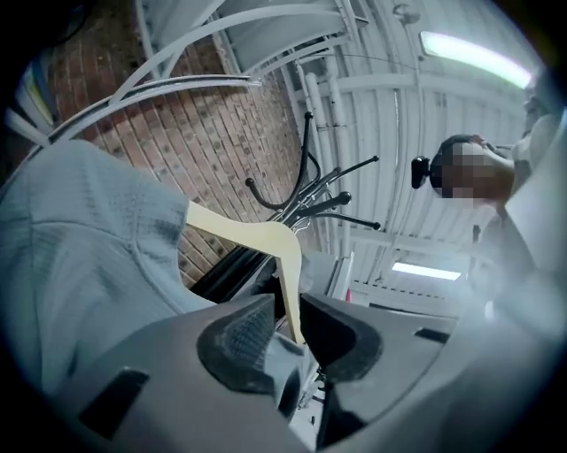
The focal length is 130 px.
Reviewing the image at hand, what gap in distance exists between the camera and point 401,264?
1.62 meters

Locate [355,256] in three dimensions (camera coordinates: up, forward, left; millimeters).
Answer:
(-579, 2473, -1413)

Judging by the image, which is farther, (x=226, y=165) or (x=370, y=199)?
(x=370, y=199)

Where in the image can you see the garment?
(80, 238)

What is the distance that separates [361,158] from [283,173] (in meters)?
1.02

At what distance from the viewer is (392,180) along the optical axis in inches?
51.86

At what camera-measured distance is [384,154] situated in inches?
46.51

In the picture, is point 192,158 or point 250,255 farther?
point 192,158

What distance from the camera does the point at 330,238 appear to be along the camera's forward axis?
2016mm

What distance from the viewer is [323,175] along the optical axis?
52.29 inches

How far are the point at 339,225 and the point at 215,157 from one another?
1.69 meters

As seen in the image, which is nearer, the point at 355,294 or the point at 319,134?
the point at 319,134

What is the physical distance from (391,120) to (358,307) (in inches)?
69.03

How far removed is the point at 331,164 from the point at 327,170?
81 mm

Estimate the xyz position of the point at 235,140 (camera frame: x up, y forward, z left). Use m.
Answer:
(0.496, 0.653, 0.284)

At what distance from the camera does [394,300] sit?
91.18 inches

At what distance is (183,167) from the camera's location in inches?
18.53

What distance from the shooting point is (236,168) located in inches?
27.68
